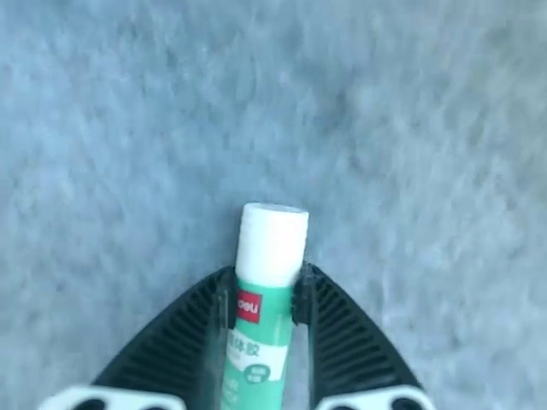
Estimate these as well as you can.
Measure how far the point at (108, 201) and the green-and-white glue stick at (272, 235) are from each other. They're about 5.3cm apart.
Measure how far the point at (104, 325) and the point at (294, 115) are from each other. They're about 9.1cm apart.
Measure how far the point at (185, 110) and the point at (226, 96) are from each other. They're about 1.3cm apart.
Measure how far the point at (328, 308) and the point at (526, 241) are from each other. They're about 7.2cm apart.
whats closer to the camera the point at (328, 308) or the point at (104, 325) Looks like the point at (328, 308).
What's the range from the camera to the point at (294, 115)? Looks like 11.6cm.
